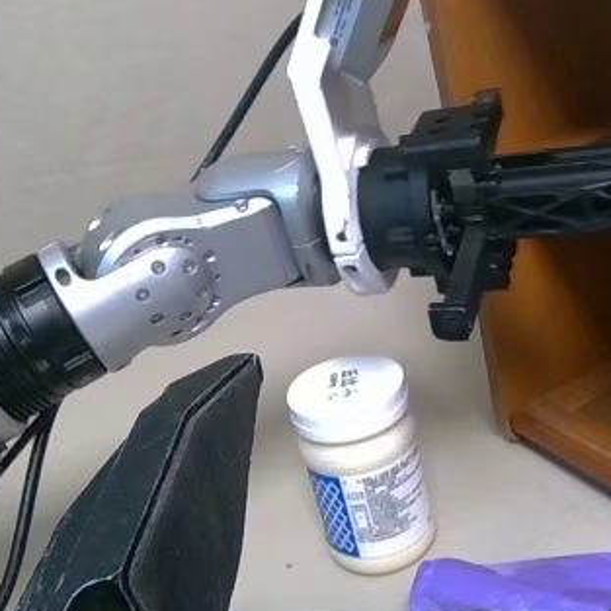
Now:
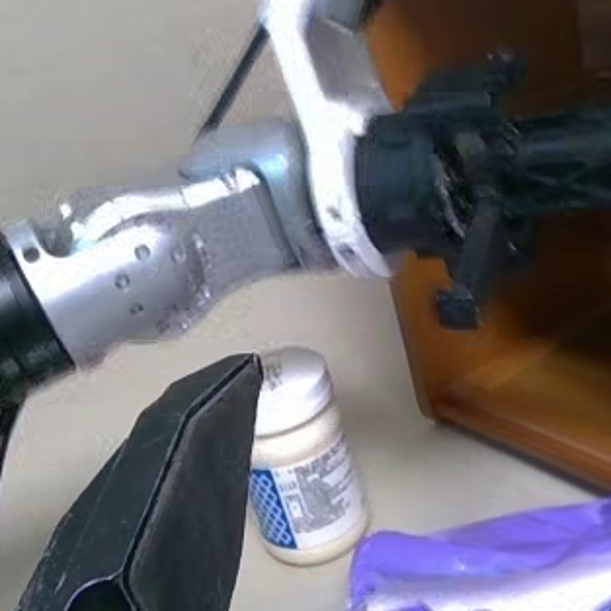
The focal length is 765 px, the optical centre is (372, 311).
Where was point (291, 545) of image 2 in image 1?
[354, 554]
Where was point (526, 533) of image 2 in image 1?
[595, 576]
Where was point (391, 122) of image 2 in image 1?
moved
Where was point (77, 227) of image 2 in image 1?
moved
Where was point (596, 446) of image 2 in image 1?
out of view
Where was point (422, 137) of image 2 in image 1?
moved
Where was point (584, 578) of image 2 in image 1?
out of view
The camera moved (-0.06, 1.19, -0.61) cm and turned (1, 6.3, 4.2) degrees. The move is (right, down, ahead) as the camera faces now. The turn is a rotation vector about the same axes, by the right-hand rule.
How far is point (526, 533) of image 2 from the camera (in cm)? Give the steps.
In image 1: (595, 576)
Lens distortion: small
Without the rotation = (595, 576) rotated by (-1, -6.3, -4.2) degrees = (526, 570)
Parallax in y = 570 - 533 = 37 px
Pixels from centre = 570 - 311 = 259 px
Depth = (focal length · move down - pixels from centre · move ahead) / parallax = (765 · 1.19 - 259 · (-0.61)) / 37 = (910.35 - (-157.99)) / 37 = 1068.34 / 37 = 28.9 cm
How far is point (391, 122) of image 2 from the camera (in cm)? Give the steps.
In image 1: it moved, so can't triangulate
Depth by eye ≈ 25.3 cm
